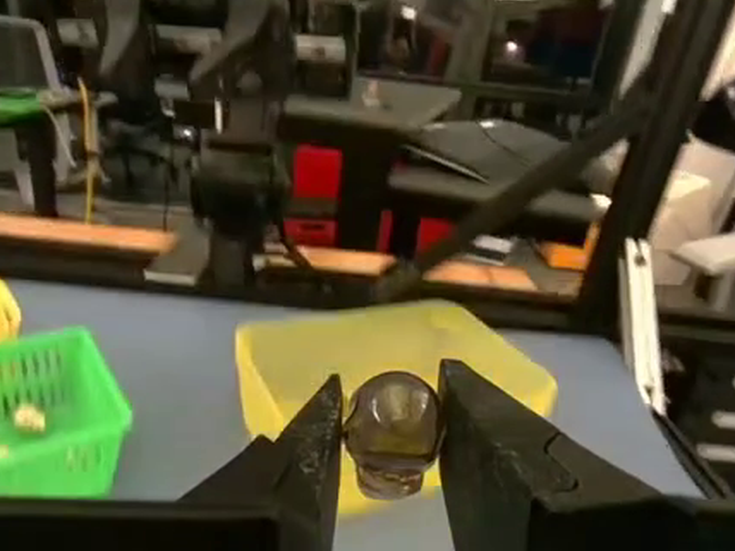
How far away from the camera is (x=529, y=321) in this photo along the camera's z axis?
1.835ft

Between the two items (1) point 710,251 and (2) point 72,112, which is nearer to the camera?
(1) point 710,251

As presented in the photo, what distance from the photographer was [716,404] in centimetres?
59.0

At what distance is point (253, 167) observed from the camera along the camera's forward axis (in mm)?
485

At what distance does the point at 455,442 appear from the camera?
0.287ft

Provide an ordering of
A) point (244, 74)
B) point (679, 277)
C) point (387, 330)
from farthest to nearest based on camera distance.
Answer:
point (679, 277) > point (387, 330) > point (244, 74)

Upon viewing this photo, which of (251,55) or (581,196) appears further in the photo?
(581,196)

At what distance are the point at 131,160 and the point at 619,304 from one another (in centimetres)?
274.0

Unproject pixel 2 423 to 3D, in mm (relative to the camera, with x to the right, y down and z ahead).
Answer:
(-232, 94, 329)

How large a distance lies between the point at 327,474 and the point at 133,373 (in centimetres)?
36.9

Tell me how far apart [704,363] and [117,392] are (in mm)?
545

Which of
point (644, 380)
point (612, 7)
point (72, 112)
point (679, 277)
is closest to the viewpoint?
point (644, 380)

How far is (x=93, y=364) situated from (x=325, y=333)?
0.158 m

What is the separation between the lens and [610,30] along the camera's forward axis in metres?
2.729

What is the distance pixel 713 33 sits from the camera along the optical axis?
1.504 feet

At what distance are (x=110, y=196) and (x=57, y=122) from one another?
2.327ft

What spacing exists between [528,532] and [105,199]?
2872 millimetres

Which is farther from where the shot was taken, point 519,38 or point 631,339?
point 519,38

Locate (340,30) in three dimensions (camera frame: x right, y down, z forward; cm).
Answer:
(-1.6, -13.9, 31.8)

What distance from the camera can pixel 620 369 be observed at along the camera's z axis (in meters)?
0.517

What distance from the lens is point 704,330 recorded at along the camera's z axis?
0.605 meters

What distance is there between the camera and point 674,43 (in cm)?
46.6

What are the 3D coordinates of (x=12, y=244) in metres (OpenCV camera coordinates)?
(-0.376, -0.033, 0.555)
